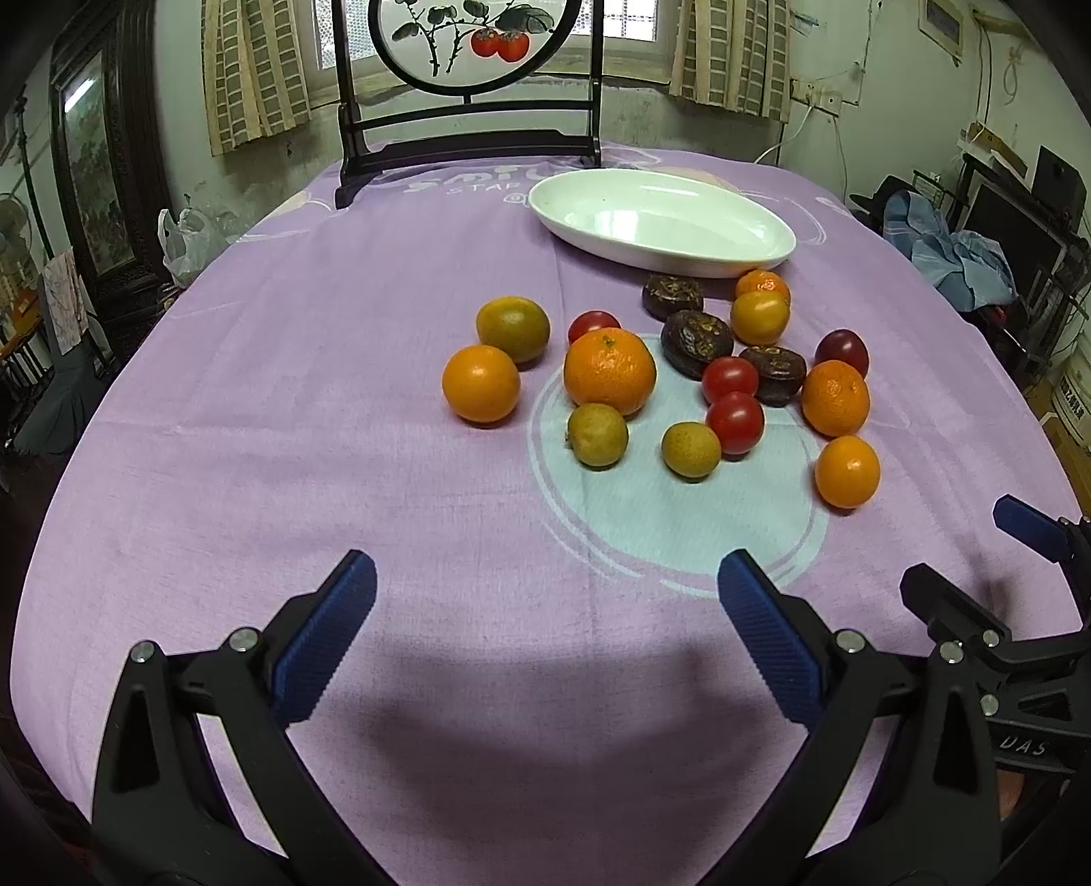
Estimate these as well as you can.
[request] Let's figure out how wide the orange located at (607, 364) is.
[reply] 44 millimetres
[request] What's the distance between the white plate located at (661, 223) and the red fruit located at (729, 373)?
[reply] 249 millimetres
[request] What's the distance between the dark brown fruit located at (695, 337) and the orange located at (607, 364)?
[reply] 68 millimetres
